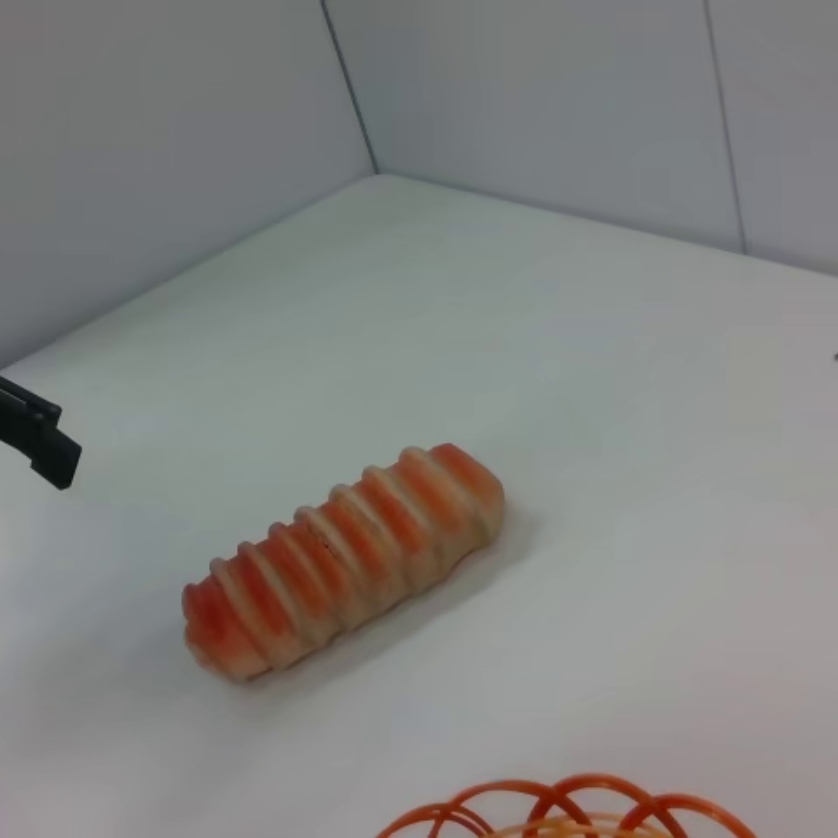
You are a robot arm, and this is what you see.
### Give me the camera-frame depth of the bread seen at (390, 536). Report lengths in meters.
About 0.430 meters

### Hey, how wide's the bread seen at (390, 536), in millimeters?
About 51 millimeters

